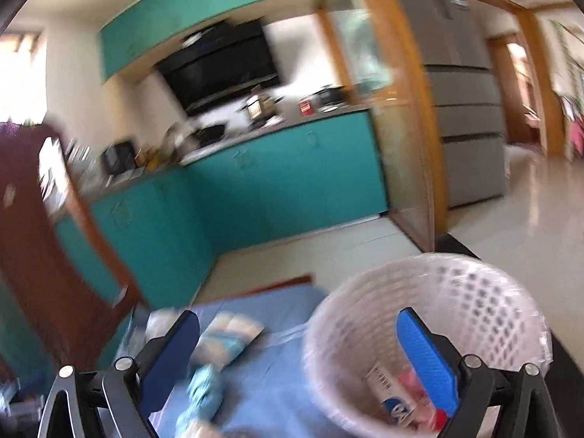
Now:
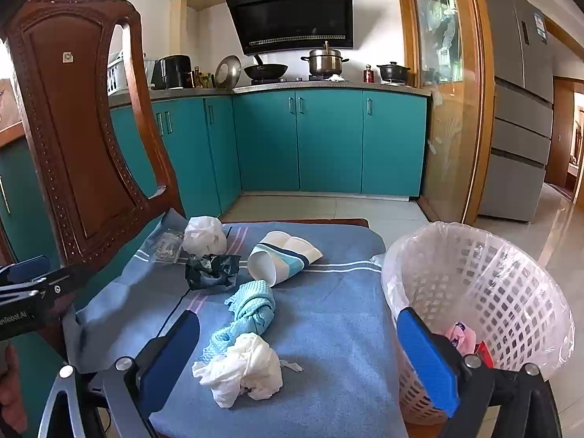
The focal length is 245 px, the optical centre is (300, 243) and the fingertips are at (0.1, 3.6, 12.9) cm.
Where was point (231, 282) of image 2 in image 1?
[185, 374]
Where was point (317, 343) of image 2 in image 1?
[258, 416]
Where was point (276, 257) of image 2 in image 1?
[217, 345]
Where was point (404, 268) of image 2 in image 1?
[345, 321]
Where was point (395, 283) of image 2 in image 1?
[313, 354]
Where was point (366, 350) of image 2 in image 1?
[301, 418]
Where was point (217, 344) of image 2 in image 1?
[180, 426]
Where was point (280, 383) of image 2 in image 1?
out of view
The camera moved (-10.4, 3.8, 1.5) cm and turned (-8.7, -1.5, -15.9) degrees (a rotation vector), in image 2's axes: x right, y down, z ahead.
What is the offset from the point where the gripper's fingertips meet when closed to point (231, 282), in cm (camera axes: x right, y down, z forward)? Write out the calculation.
In image 1: (185, 374)
Lens distortion: too large to triangulate
Depth ≈ 29.8 cm
Right of the camera ≈ -8.7 cm
Down from the camera ≈ 5.0 cm
From the fingertips = (right, down, depth) − fingertips = (-8.7, 5.0, 29.8) − (0.1, 3.6, 12.9) = (-8.8, 1.4, 16.9) cm
Between the fingers? no
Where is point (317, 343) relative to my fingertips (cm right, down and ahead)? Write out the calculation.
In image 1: (258, 416)
Lens distortion: too large to triangulate
Depth ≈ 23.6 cm
Right of the camera ≈ 1.7 cm
Down from the camera ≈ 10.3 cm
From the fingertips = (right, down, depth) − fingertips = (1.7, 10.3, 23.6) − (0.1, 3.6, 12.9) = (1.6, 6.7, 10.7) cm
Between the fingers? no
